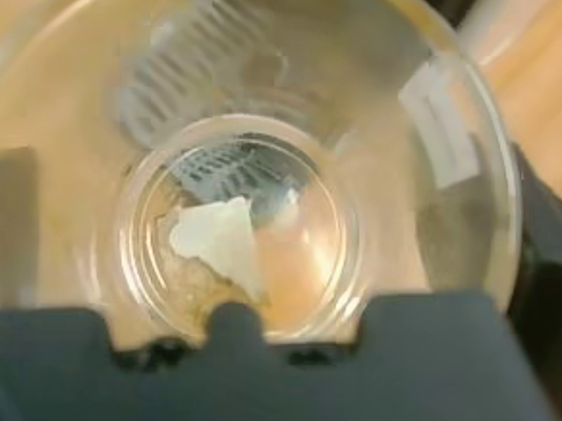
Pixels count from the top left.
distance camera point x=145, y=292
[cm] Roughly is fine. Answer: approx. 11 cm
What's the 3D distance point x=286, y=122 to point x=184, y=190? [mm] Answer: approx. 23 mm
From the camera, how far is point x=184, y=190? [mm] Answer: approx. 109 mm
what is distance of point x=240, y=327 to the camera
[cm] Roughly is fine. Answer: approx. 5 cm
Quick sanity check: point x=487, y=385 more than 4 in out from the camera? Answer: no
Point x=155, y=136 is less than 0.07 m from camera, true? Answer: no
